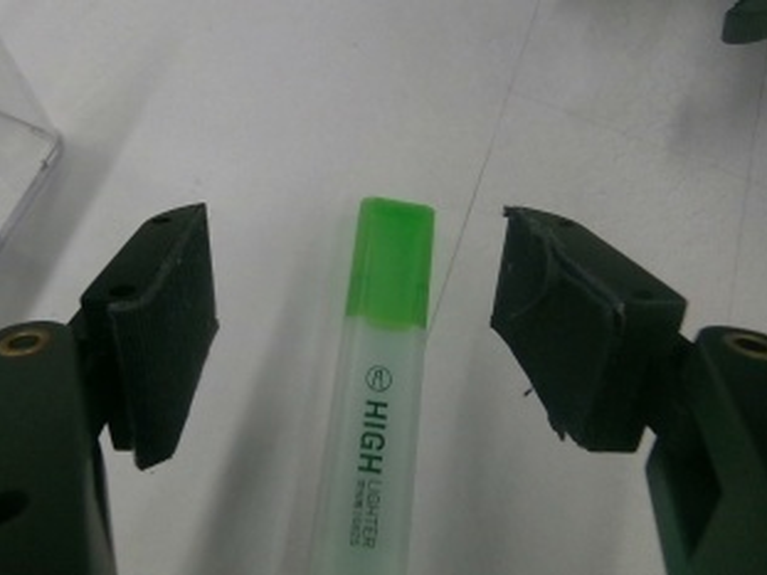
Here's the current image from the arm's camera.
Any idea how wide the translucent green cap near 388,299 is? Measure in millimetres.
22 millimetres.

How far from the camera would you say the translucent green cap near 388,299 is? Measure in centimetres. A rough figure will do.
15 centimetres.

